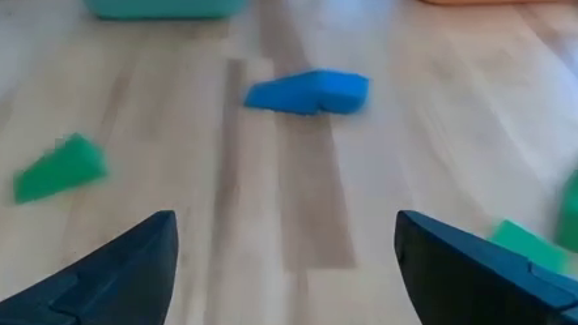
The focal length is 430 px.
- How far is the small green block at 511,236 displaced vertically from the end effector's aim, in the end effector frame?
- 0.067 m down
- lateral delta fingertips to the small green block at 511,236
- 0.132 m right
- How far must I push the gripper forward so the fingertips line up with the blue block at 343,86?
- 0.238 m
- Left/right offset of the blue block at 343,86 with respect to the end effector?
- 0.061 m right
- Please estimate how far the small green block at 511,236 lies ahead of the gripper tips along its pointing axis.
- 0.105 m
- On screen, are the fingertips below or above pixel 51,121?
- below
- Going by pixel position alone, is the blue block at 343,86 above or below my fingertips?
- above
